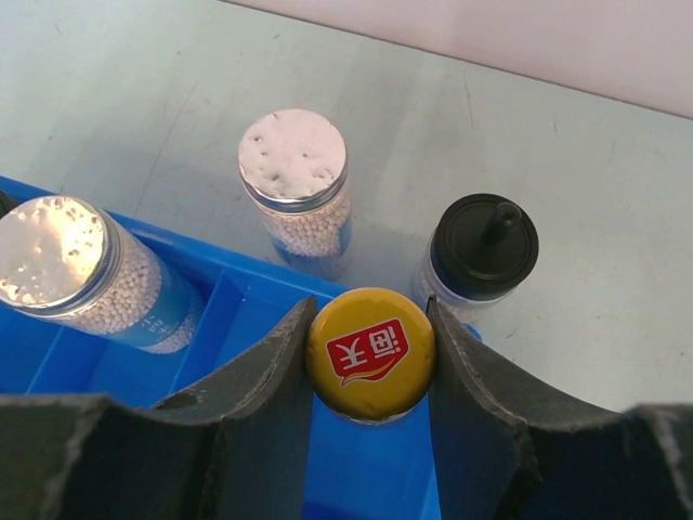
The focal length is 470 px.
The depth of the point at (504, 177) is 0.403 m.
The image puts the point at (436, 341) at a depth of 0.113 m.
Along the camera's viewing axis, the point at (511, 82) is 0.433 m out.
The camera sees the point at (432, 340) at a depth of 0.114 m.
